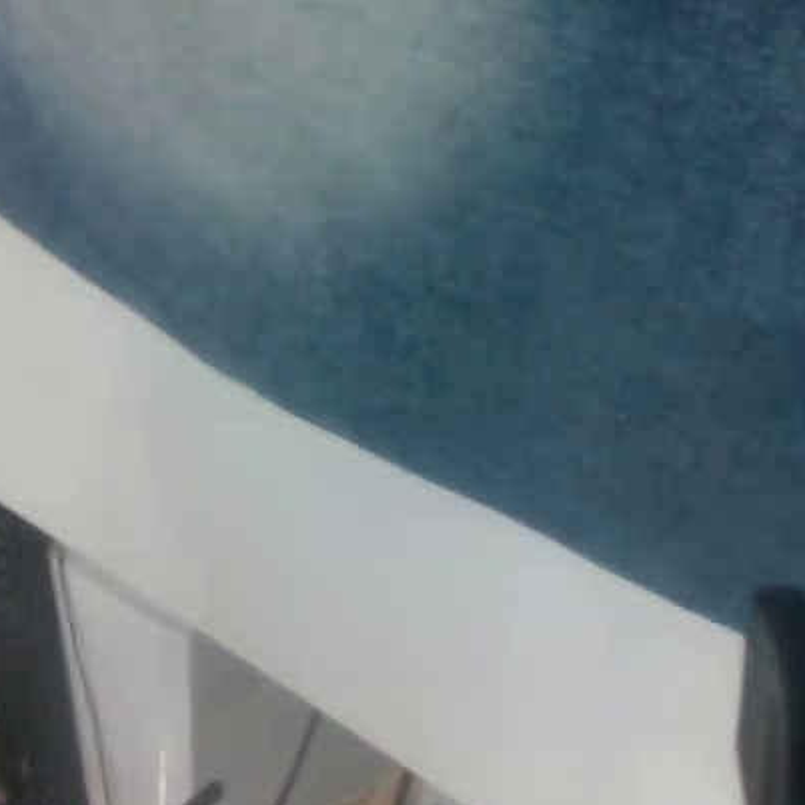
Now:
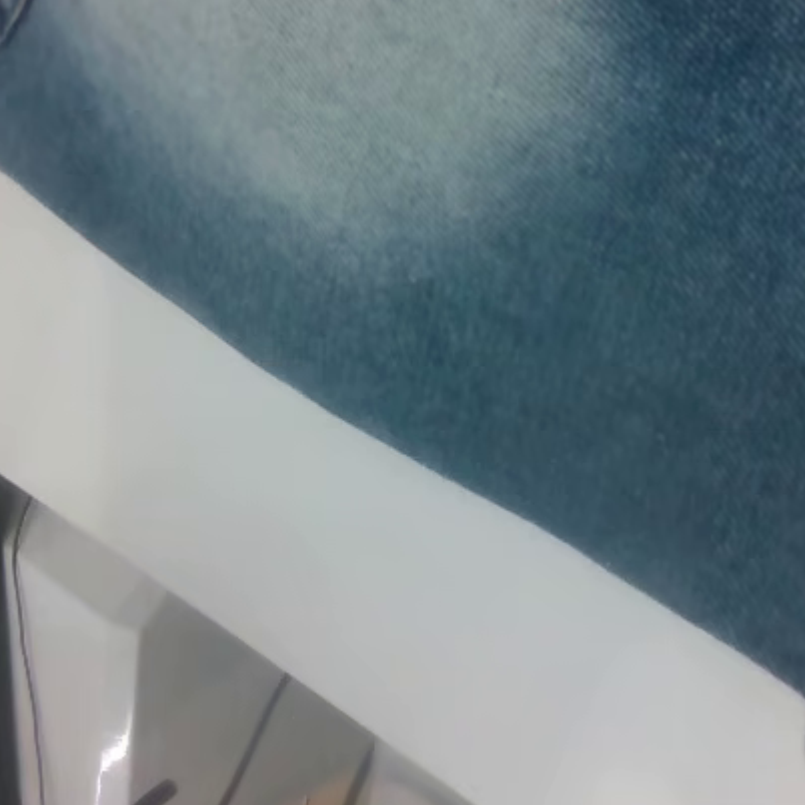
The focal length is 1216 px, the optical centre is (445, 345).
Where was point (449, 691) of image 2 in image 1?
[437, 694]
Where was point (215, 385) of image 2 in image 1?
[181, 390]
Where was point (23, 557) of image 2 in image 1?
[69, 569]
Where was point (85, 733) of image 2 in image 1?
[144, 736]
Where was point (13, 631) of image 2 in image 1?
[66, 640]
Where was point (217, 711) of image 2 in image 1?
[274, 706]
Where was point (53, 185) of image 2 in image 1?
[2, 195]
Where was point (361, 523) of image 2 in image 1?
[335, 524]
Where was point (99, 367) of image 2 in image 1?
[69, 379]
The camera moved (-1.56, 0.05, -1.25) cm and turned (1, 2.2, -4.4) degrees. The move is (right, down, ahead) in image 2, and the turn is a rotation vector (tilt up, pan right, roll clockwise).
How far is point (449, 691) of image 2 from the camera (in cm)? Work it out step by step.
Match in image 1: (437, 694)
Lens distortion: small
With the camera's turn undone = (437, 694) rotated by (-1, -2.2, 4.4) degrees = (362, 714)
Parallax in x = 362 - 449 = -87 px
Pixels from centre = 362 - 445 = -83 px
Depth = (focal length · move right - pixels from centre · move ahead) / parallax = (1216 · (-1.56) - (-83) · (-1.25)) / (-87) = (-1896.96 - 103.75) / (-87) = -2000.71 / (-87) = 23.0 cm
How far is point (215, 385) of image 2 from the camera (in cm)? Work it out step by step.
Match in image 1: (181, 390)
Lens distortion: small
With the camera's turn undone = (181, 390) rotated by (-1, -2.2, 4.4) degrees = (128, 389)
Parallax in x = 128 - 215 = -87 px
Pixels from centre = 128 - 445 = -317 px
Depth = (focal length · move right - pixels from centre · move ahead) / parallax = (1216 · (-1.56) - (-317) · (-1.25)) / (-87) = (-1896.96 - 396.25) / (-87) = -2293.21 / (-87) = 26.4 cm
